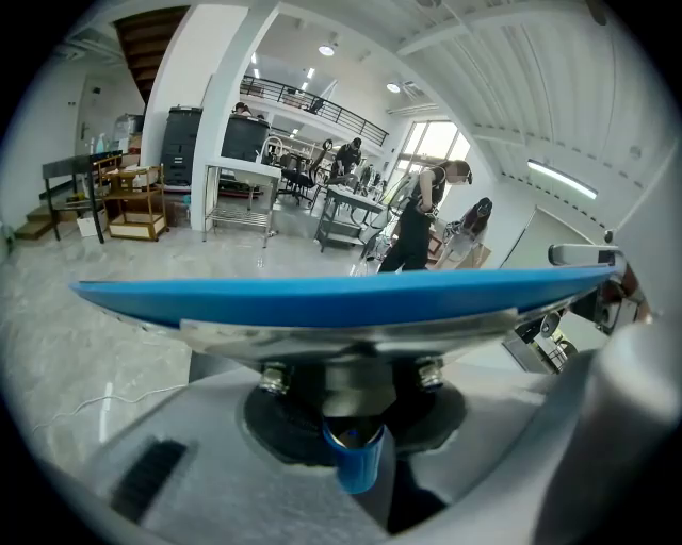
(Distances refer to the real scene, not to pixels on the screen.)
Can you estimate how far pixel (275,260) is from pixel (438,242)? It comes to 8.4 ft.
Can you estimate how far pixel (282,256) is from pixel (324,215)? It comes to 2.6 ft.
Can you estimate how far pixel (323,232) is from pixel (457,193)? It comes to 14.5 ft.
Is pixel (275,260) nearer to the point the photo was taken from than pixel (324,215)? yes
Pixel (457,193) — depth? Pixel (457,193) sits about 12.9 ft away.
Need depth of pixel (245,238) from the camera. It's roughly 5.3 ft from the lens.
Along the viewing direction, how far away is pixel (282,256)? Maybe 5.4 ft.
